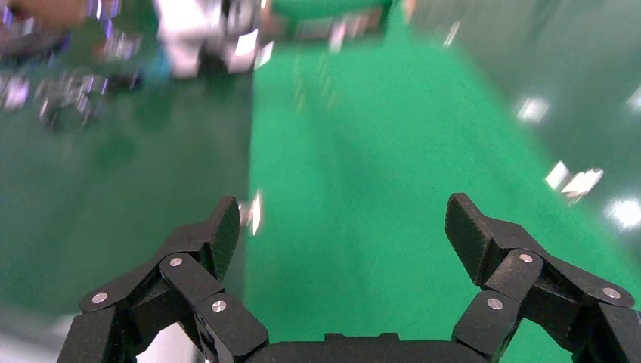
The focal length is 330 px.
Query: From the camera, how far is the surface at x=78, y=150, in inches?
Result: About 60.4 in
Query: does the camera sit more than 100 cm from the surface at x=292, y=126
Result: No
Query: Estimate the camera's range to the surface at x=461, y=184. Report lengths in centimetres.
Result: About 59.5 cm
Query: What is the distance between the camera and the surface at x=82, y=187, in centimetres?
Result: About 138.0 cm
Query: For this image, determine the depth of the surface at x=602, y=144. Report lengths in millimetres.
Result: About 648 mm
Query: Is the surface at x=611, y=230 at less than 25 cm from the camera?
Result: No
